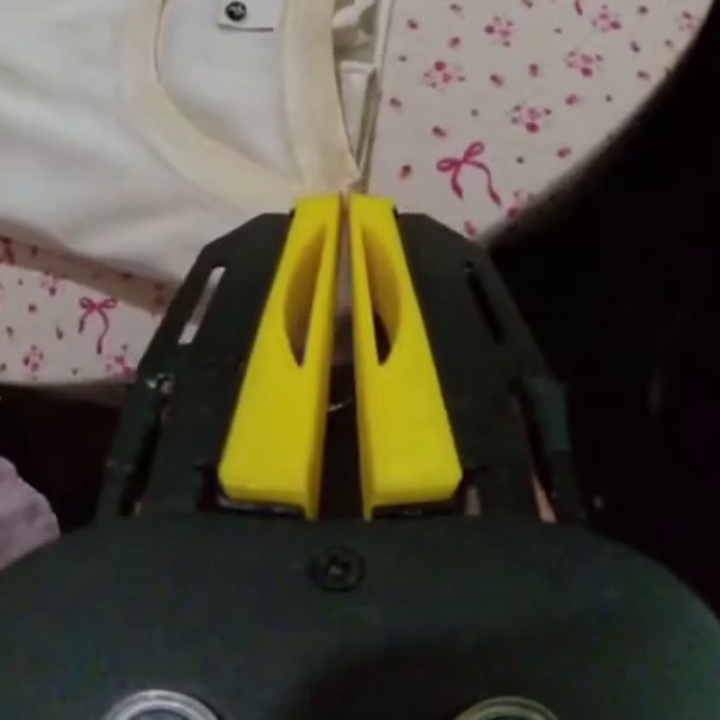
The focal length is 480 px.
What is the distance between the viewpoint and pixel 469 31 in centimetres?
24.0

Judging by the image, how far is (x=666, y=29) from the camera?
22.2 centimetres

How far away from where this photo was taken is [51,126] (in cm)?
23.6

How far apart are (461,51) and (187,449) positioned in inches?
10.81

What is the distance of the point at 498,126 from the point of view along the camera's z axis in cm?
24.1

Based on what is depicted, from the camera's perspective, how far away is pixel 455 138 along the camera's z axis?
0.801 feet

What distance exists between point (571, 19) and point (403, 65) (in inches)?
4.60

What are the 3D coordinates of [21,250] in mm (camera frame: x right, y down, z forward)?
(-245, -63, 286)

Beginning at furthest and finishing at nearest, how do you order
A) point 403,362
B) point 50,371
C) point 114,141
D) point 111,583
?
point 50,371 > point 114,141 > point 403,362 > point 111,583

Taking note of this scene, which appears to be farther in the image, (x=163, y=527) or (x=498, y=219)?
(x=498, y=219)

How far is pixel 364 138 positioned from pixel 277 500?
221 millimetres

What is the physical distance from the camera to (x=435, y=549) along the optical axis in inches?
2.26

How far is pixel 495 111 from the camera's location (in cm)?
24.0

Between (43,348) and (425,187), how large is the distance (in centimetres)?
27.1

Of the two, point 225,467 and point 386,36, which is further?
point 386,36

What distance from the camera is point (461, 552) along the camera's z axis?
57 millimetres

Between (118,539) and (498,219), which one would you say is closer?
(118,539)

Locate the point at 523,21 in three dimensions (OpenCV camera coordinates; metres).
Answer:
(0.109, -0.201, 0.234)

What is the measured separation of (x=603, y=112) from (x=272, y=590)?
11.26 inches

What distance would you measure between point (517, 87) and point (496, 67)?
18 mm

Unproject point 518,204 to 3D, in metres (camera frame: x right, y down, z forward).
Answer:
(0.088, -0.080, 0.241)

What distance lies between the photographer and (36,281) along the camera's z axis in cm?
28.4

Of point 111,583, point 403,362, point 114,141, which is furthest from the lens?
point 114,141
